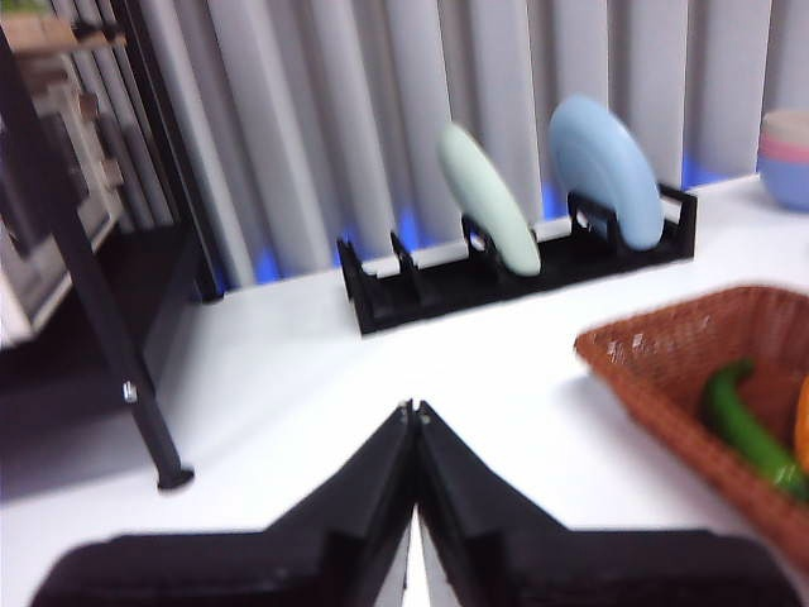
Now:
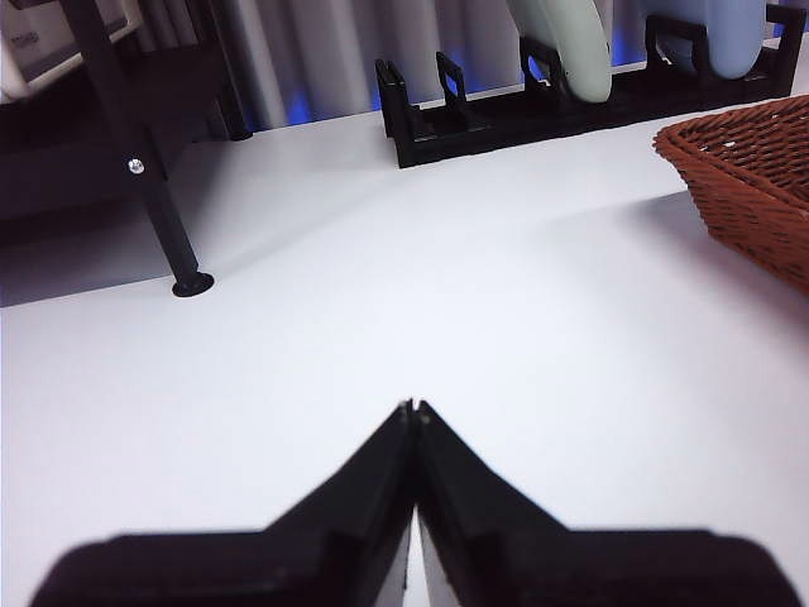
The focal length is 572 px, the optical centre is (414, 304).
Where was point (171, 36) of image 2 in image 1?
[148, 214]
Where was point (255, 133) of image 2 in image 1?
[227, 294]
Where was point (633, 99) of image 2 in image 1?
[562, 265]
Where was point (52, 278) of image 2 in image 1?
[39, 472]
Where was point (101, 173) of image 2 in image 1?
[98, 400]
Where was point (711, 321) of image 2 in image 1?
[630, 513]
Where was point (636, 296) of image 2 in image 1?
[569, 485]
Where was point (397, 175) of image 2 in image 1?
[360, 341]
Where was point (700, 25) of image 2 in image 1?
[611, 210]
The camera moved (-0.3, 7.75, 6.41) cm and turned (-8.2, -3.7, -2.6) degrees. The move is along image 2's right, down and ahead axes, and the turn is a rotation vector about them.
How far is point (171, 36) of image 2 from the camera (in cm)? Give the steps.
In image 1: (148, 214)
Lens distortion: small
Without the rotation = (148, 214) rotated by (8.2, 3.7, 2.6) degrees = (190, 120)
Shift in y = 120 − 36 = 84 px
Pixels from centre = 120 − 304 = -184 px
Depth = (focal length × move down − pixels from centre × move ahead) ÷ shift = (572 × 7.75 − (-184) × 6.41) ÷ 84 = (4433 − (-1179.44)) ÷ 84 = 5612.44 ÷ 84 = 66.8 cm
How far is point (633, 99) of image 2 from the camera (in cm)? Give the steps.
In image 1: (562, 265)
Lens distortion: small
Without the rotation = (562, 265) rotated by (8.2, 3.7, 2.6) degrees = (609, 188)
Shift in y = 188 − 99 = 89 px
Pixels from centre = 188 − 304 = -116 px
Depth = (focal length × move down − pixels from centre × move ahead) ÷ shift = (572 × 7.75 − (-116) × 6.41) ÷ 89 = (4433 − (-743.56)) ÷ 89 = 5176.56 ÷ 89 = 58.2 cm
